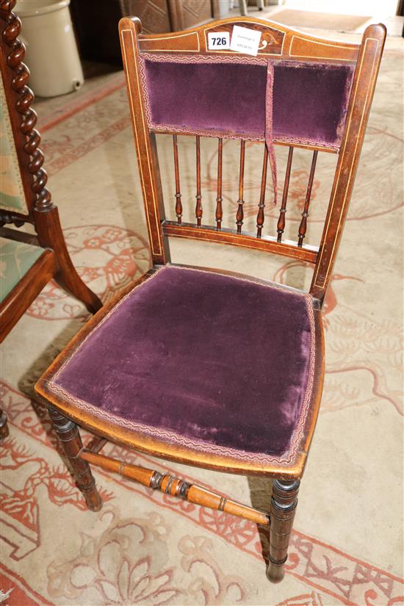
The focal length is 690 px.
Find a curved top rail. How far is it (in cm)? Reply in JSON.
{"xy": [267, 47], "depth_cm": 107.0}
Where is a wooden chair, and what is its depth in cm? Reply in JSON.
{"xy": [221, 322], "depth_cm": 119.3}
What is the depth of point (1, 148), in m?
1.41
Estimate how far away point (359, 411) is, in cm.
152.6
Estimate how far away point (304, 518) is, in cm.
134.9
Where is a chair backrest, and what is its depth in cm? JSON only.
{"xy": [252, 112], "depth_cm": 113.5}
